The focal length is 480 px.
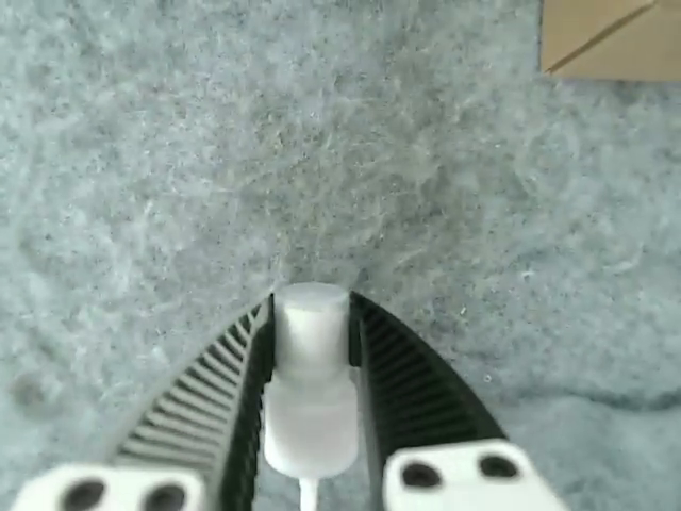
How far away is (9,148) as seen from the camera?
6.41 inches

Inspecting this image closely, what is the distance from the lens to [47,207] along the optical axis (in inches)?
6.44

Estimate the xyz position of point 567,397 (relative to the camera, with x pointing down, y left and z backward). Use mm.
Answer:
(49, -81, -171)

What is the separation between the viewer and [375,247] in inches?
6.56

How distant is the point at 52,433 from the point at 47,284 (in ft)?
0.170

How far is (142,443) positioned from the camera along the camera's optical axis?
82 millimetres

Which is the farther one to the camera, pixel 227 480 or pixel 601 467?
pixel 601 467

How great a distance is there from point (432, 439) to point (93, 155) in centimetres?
14.3

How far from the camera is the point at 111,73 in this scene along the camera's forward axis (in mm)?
162

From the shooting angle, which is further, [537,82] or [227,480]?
[537,82]

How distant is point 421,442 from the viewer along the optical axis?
0.083m

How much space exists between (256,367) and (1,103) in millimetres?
135

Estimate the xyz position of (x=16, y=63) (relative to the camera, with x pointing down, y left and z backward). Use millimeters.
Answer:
(-66, 109, -162)

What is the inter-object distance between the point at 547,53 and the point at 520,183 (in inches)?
1.73

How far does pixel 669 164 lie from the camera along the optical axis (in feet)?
0.558

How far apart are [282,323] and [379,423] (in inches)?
1.71

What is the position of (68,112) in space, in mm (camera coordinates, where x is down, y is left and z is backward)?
(-50, 91, -162)

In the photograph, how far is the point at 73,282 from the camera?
165 millimetres

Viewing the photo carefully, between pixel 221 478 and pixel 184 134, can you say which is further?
pixel 184 134

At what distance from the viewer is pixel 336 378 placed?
126 millimetres

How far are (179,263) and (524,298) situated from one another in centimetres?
12.1
